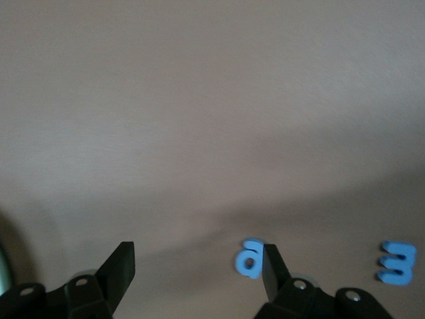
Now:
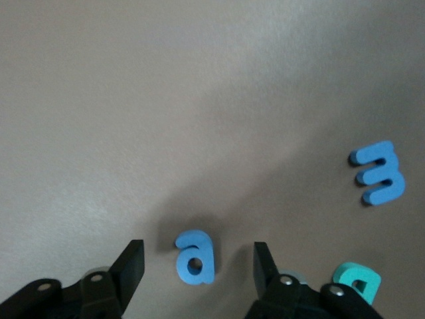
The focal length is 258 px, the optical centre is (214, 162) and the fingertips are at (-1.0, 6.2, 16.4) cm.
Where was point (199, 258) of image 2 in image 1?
[253, 259]
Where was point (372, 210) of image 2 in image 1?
[380, 284]
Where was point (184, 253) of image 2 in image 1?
[243, 253]
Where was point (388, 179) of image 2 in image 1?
[401, 271]
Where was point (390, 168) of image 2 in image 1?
[406, 264]
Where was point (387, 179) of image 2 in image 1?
[400, 270]
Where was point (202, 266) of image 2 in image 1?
[253, 264]
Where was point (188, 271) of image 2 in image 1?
[243, 266]
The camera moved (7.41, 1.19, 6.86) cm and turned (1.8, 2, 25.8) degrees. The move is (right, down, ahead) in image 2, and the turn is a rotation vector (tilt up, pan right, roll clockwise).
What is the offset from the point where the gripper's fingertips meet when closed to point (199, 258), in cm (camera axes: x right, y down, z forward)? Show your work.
In image 1: (253, 259)
Lens distortion: small
With the camera's turn undone = (253, 259) rotated by (-1.8, -2, -25.8) degrees = (285, 242)
Parallax in x = 285 - 199 = 86 px
Pixels from centre = 285 - 214 = 71 px
Depth = (focal length * move right - pixels from centre * move ahead) / parallax = (258 * 7.41 - 71 * 6.86) / 86 = (1911.78 - 487.06) / 86 = 1424.72 / 86 = 16.6 cm
Right of the camera = (x - centre x) * depth / focal length = (199 - 214) * 16.6 / 258 = -1.0 cm
Down from the camera = (y - centre y) * depth / focal length = (258 - 162) * 16.6 / 258 = 6.2 cm
From the fingertips = (right, down, depth) - fingertips = (-1.0, 6.2, 16.6) - (-1.0, 6.2, 16.4) = (0.0, 0.0, 0.2) cm
Would closing now pinch that exact spot? yes
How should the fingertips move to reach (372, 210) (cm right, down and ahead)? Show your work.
In image 1: (380, 284)
Lens distortion: small
With the camera's turn undone = (380, 284) rotated by (-1.8, -2, -25.8) degrees = (407, 209)
Parallax in x = 407 - 372 = 35 px
Pixels from centre = 407 - 214 = 193 px
Depth = (focal length * move right - pixels from centre * move ahead) / parallax = (258 * 7.41 - 193 * 6.86) / 35 = (1911.78 - 1323.98) / 35 = 587.8 / 35 = 16.8 cm
Right of the camera = (x - centre x) * depth / focal length = (372 - 214) * 16.8 / 258 = 10.3 cm
Down from the camera = (y - centre y) * depth / focal length = (210 - 162) * 16.8 / 258 = 3.1 cm
From the fingertips = (right, down, depth) - fingertips = (10.3, 3.1, 16.8) - (-1.0, 6.2, 16.4) = (11.3, -3.1, 0.4) cm
Would closing now pinch that exact spot? no
